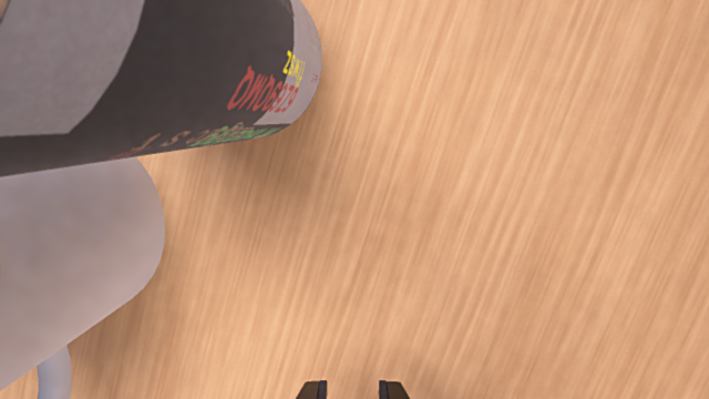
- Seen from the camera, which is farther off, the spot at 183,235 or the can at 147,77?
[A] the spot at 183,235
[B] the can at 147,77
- [A] the spot at 183,235
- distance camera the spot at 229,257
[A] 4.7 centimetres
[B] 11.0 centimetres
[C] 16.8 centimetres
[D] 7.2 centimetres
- [C] 16.8 centimetres
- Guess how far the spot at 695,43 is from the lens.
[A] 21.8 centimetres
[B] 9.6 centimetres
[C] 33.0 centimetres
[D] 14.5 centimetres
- [D] 14.5 centimetres
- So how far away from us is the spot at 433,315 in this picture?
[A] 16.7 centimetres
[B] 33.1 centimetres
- [A] 16.7 centimetres
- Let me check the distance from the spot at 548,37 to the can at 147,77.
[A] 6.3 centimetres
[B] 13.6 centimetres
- [B] 13.6 centimetres
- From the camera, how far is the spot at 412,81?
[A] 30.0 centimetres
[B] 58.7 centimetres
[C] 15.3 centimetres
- [C] 15.3 centimetres
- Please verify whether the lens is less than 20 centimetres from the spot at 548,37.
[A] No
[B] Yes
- [B] Yes
